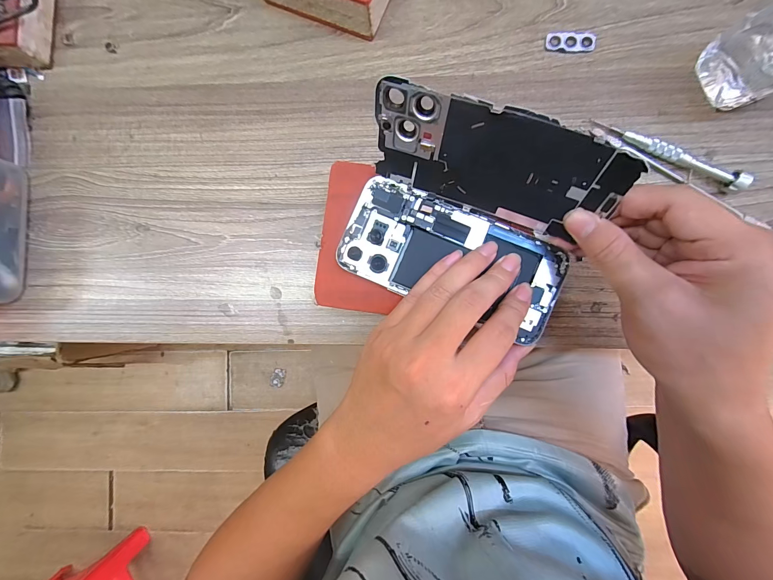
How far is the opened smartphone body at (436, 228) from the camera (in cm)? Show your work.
Opposite edges: (350, 217), (555, 302)
Actual size ≈ 16.5 cm
Size in pixels = sqrt((555 - 350)^2 + (302 - 217)^2) = 222 px
Focal length ≈ 330 px
Depth = focal length * actual size / size in pixels = 330 * 16.5 / 222 = 24.5 cm
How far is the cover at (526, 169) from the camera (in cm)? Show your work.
Opposite edges: (375, 95), (627, 192)
Actual size ≈ 17.4 cm
Size in pixels = sqrt((627 - 375)^2 + (192 - 95)^2) = 270 px
Depth = focal length * actual size / size in pixels = 330 * 17.4 / 270 = 21.3 cm
